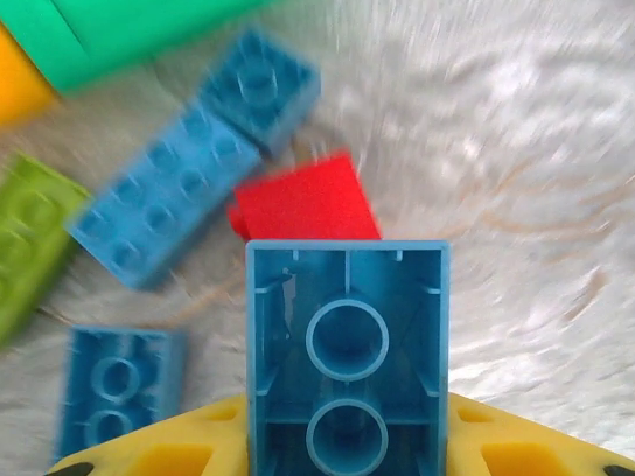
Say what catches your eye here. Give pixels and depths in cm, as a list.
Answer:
- red brick (305, 201): 14.5 cm
- lime brick (12, 247): 16.6 cm
- light blue brick (347, 329): 8.1 cm
- green bin (135, 14): 14.9 cm

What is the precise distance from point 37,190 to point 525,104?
0.190 metres

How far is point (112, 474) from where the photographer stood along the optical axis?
0.204ft

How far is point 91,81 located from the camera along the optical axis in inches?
6.17

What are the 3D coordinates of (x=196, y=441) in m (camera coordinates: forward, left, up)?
(0.070, 0.018, -0.031)

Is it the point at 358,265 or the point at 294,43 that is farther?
the point at 294,43

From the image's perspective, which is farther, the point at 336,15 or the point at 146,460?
the point at 336,15

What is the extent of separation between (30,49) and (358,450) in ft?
0.489

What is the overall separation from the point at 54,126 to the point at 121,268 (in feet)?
0.237

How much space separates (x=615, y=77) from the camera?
18.4cm

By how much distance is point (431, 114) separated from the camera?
18.2 cm

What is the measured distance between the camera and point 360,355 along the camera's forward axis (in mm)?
79

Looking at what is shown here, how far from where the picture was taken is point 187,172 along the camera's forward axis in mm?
157

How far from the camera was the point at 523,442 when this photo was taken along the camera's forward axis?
67 mm

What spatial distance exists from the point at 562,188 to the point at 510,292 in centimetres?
4.7

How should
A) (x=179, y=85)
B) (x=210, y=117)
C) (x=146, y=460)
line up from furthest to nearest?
(x=179, y=85) > (x=210, y=117) > (x=146, y=460)

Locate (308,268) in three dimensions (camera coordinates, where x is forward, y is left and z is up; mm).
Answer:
(83, 2, -6)

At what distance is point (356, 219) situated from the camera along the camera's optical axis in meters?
0.144
